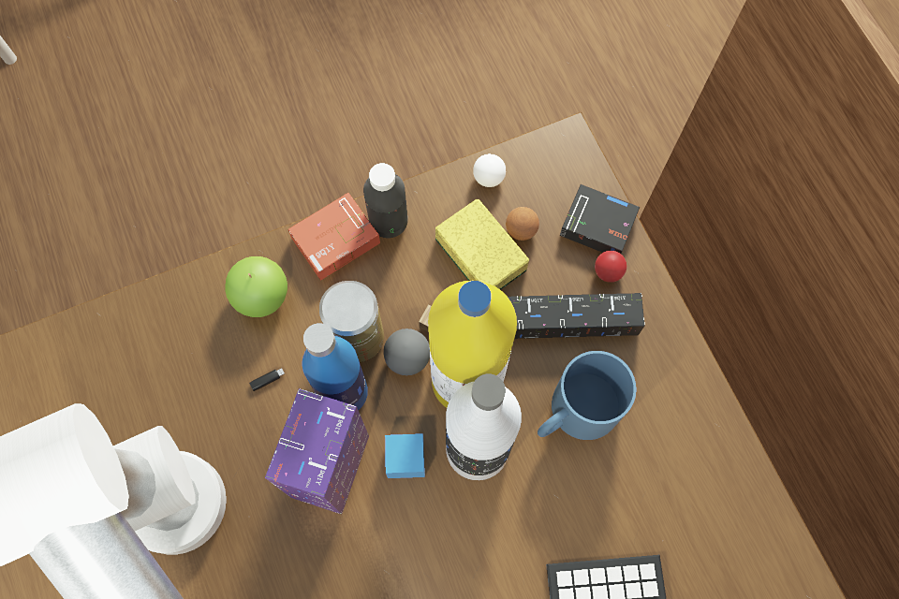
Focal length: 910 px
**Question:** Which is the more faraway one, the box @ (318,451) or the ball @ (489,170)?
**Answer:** The ball is more distant.

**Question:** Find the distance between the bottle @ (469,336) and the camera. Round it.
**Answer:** It's 0.86m away.

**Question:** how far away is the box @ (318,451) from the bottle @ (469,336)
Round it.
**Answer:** They're about 0.20m apart.

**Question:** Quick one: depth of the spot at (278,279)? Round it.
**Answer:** Depth: 1.11m.

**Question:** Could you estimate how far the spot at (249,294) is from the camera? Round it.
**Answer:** I'd say 1.09m.

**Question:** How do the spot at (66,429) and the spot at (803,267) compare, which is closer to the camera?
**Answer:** That's the spot at (66,429).

